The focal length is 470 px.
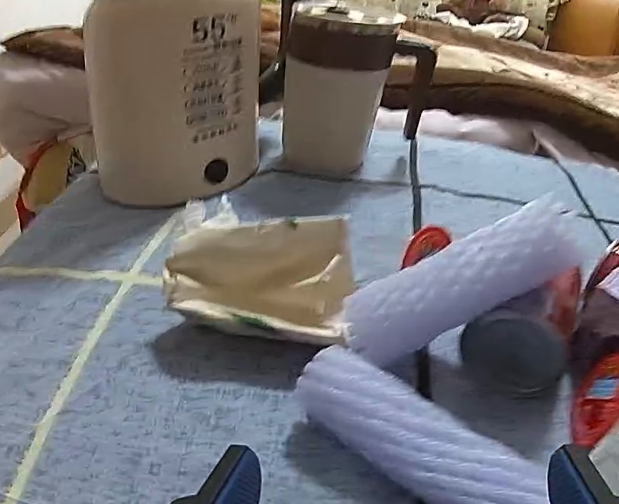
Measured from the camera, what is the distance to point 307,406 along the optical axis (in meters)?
0.173

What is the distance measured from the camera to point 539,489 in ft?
0.440

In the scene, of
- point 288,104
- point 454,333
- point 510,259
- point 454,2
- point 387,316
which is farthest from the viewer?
point 454,2

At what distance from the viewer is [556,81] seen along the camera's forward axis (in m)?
1.302

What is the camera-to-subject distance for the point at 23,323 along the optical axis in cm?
23.0

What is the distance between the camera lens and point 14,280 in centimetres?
26.2

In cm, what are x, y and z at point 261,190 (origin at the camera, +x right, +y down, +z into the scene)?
(-3.7, -4.7, 35.7)

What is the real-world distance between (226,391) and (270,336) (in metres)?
0.033

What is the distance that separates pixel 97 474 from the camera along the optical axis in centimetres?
16.1

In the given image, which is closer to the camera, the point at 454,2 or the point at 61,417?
the point at 61,417

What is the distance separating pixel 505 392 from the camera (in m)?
0.199

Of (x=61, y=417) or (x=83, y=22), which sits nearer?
(x=61, y=417)

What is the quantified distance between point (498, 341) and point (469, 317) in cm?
1.9

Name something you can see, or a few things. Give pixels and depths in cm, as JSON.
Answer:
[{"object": "mug", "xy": [336, 85], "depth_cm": 34.3}, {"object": "beige packet", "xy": [263, 276], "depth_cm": 22.7}, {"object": "blue tabletop", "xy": [24, 412], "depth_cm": 18.2}, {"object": "kettle", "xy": [176, 66], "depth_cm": 29.2}, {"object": "red can", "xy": [516, 326], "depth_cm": 18.0}]

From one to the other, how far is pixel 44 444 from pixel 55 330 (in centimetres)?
7.1

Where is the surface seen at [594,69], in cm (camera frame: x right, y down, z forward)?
(111.5, -80.7, 158.9)

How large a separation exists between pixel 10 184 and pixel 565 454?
1.636 metres

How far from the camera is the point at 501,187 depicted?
1.256 feet
